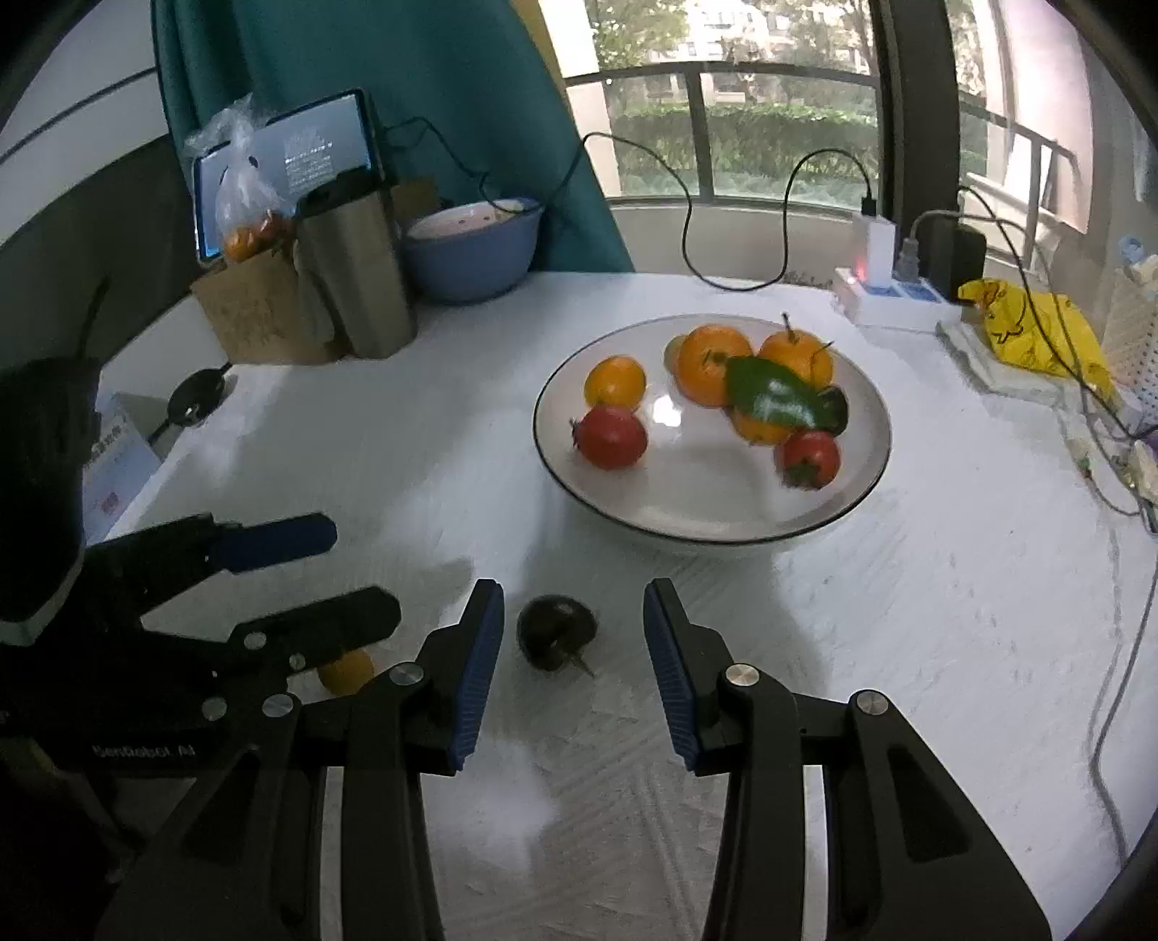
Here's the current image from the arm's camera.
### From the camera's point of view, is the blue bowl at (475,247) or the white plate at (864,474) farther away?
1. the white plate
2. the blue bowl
2. the blue bowl

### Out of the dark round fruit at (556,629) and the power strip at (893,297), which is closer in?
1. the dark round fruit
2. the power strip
1. the dark round fruit

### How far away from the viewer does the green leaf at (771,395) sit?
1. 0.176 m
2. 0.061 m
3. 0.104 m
1. 0.176 m

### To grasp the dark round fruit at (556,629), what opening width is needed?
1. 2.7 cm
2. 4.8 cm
1. 2.7 cm

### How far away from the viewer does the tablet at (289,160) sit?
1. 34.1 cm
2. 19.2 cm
1. 34.1 cm

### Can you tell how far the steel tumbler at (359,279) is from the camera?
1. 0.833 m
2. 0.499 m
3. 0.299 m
3. 0.299 m

